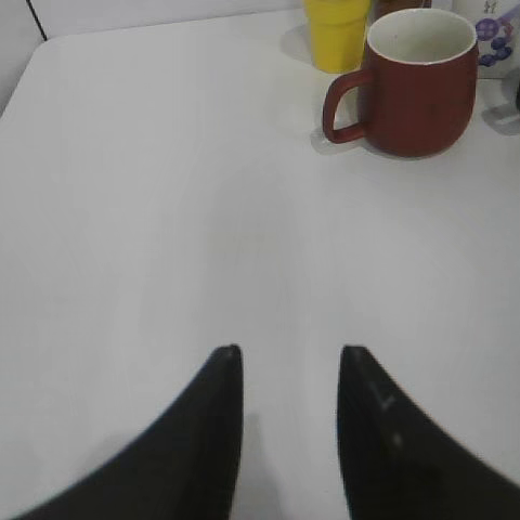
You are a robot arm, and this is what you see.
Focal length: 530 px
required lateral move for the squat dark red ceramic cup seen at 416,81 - Right
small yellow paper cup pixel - 338,30
